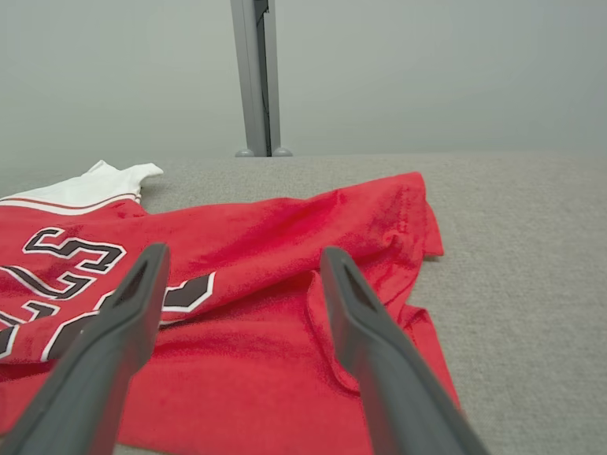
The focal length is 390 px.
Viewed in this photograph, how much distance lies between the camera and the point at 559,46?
59.6cm

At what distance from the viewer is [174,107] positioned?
26.19 inches

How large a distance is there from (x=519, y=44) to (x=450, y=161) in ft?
1.073

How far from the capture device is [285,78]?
0.635m

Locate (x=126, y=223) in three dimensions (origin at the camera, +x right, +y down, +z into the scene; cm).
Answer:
(-12.8, -0.4, 26.4)

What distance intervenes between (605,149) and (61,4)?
3.005 feet

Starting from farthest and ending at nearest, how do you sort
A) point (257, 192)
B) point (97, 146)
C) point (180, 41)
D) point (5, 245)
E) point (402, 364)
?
point (97, 146) → point (180, 41) → point (257, 192) → point (5, 245) → point (402, 364)

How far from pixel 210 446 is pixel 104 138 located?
69.9 centimetres

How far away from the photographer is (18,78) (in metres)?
0.639

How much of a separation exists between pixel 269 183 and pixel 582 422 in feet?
0.885

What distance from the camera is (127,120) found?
26.82 inches

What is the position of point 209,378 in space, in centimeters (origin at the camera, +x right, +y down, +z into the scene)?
(-4.5, 7.3, 18.0)

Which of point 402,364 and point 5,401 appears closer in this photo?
point 402,364

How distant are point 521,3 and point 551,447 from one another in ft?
1.960

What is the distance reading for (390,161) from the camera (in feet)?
1.344

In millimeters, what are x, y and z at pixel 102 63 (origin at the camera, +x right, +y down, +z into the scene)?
(-345, -286, 624)

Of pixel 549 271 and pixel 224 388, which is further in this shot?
pixel 549 271

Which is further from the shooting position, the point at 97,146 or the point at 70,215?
the point at 97,146

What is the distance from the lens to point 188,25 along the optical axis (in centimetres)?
58.9

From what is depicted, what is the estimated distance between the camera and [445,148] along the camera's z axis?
27.37 inches

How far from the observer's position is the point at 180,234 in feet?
0.838

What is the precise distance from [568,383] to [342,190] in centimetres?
16.0

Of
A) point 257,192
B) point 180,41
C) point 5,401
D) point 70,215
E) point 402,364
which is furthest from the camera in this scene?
point 180,41
